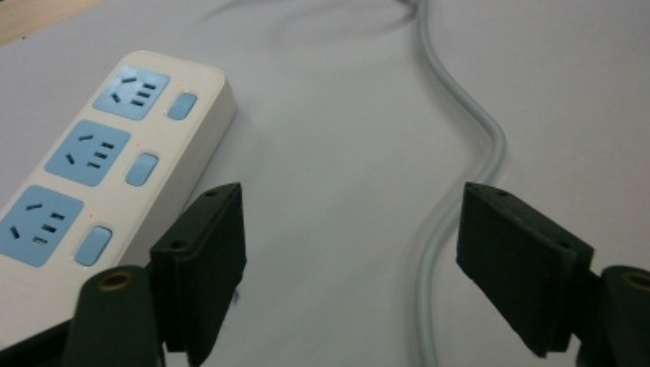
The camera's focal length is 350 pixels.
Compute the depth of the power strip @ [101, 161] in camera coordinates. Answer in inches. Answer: Approx. 7.1 inches.
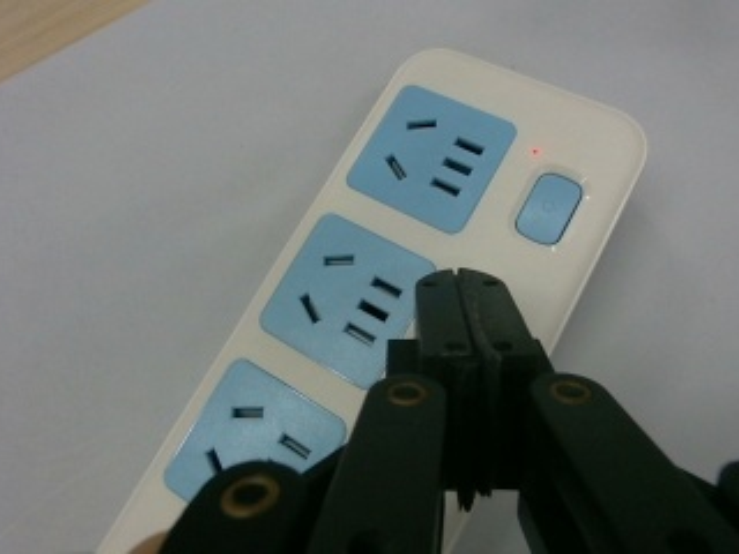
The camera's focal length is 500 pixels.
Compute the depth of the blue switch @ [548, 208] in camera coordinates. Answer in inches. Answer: Approx. 4.6 inches.
